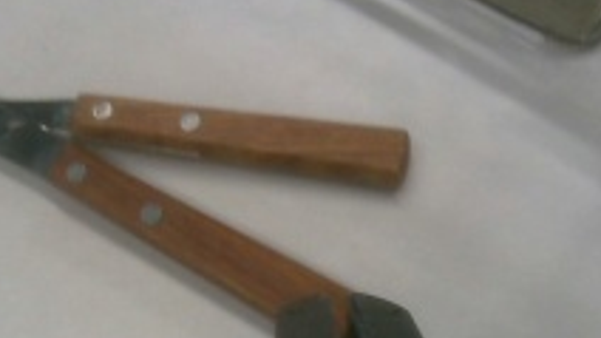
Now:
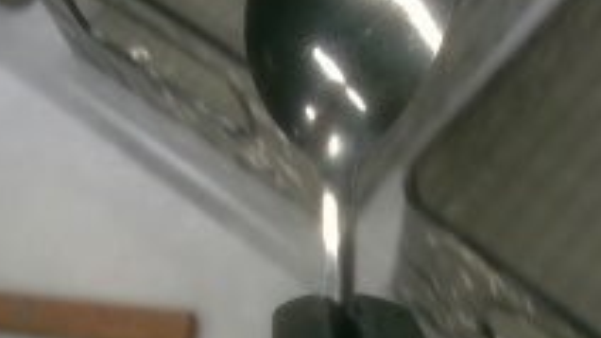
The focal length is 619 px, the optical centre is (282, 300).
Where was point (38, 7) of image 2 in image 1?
out of view
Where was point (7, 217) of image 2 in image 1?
[160, 41]
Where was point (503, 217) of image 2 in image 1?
out of view
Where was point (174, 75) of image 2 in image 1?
out of view
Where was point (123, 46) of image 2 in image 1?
out of view
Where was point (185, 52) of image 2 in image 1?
out of view
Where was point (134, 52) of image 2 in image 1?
out of view
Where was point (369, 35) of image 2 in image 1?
out of view
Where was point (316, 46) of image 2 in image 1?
out of view
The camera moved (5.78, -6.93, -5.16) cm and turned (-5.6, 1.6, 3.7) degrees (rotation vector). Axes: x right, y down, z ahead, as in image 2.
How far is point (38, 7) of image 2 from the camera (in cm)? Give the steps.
Match in image 1: out of view, so can't triangulate
Estimated depth: about 27.6 cm
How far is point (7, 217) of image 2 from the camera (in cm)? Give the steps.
Match in image 1: (160, 41)
Lens distortion: small
Without the rotation = (160, 41) rotated by (5.6, -1.6, -3.7) degrees = (116, -26)
Parallax in y = -26 - 217 = -243 px
Pixels from centre = -26 - 300 = -326 px
Depth = (focal length * move down - pixels from centre * move ahead) / parallax = (619 * (-6.93) - (-326) * (-5.16)) / (-243) = (-4289.67 - 1682.16) / (-243) = -5971.83 / (-243) = 24.6 cm
